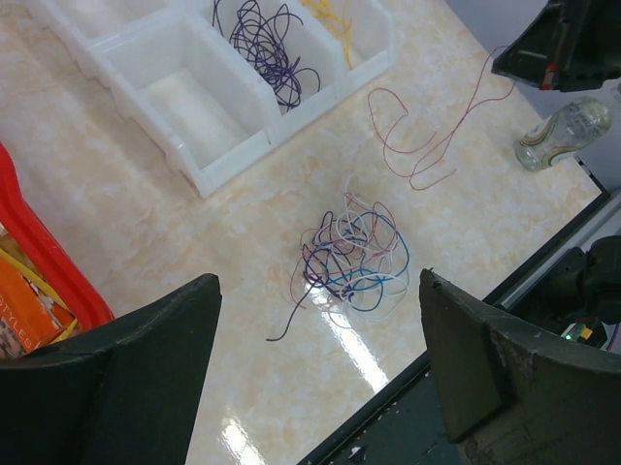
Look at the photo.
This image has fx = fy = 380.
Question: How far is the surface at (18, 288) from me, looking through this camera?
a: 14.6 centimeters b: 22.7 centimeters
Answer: b

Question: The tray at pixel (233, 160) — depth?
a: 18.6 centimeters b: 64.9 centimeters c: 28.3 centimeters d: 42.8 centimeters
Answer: d

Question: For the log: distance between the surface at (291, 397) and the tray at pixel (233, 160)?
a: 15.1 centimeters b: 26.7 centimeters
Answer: b

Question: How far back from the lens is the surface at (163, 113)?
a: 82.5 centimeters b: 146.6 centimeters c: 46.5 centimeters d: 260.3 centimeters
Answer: c

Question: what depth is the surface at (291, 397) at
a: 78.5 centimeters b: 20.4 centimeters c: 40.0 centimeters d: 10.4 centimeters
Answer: c

